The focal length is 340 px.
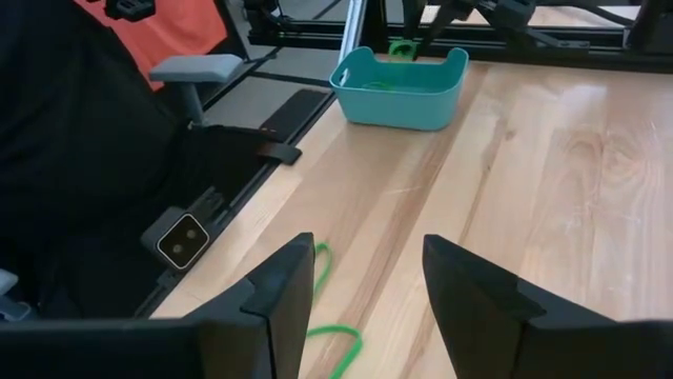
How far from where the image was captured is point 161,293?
324mm

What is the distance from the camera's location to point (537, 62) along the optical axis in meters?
0.455

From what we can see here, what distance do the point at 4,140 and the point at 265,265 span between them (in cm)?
60.9

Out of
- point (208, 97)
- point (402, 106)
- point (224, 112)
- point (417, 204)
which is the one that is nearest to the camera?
point (417, 204)

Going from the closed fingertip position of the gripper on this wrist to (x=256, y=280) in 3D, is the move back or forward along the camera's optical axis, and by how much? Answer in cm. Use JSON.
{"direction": "back", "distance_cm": 3.7}

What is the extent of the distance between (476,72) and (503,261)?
302mm

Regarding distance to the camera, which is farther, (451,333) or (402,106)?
(402,106)

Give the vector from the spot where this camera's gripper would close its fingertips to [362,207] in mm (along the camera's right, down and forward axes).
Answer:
(15, -1, 238)

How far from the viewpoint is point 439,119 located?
38.6cm

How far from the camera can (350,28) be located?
0.492 metres

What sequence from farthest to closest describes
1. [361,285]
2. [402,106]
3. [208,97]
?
[208,97]
[402,106]
[361,285]

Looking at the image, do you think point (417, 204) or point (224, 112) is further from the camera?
point (224, 112)

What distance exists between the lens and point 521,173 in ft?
1.110

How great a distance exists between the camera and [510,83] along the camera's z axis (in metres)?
0.442

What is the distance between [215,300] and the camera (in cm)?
6.3

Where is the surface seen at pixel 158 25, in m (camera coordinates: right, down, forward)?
(-0.925, -0.852, 1.737)

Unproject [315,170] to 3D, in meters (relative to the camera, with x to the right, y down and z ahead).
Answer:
(-0.025, -0.024, 0.400)

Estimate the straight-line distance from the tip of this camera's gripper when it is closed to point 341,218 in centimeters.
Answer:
23.5

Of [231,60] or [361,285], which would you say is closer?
[361,285]

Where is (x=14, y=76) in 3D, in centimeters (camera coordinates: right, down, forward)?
(-45.0, -15.9, 46.8)

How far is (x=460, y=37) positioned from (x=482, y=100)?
0.467 feet

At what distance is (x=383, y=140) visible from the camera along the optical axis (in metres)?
0.412

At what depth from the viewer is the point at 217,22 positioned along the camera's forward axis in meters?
2.061

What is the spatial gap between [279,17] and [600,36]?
51.2cm

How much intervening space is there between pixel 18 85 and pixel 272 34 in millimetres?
398

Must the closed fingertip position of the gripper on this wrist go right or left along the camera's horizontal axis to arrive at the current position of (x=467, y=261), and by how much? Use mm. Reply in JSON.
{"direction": "right", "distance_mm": 23}

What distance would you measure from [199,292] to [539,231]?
31.1cm
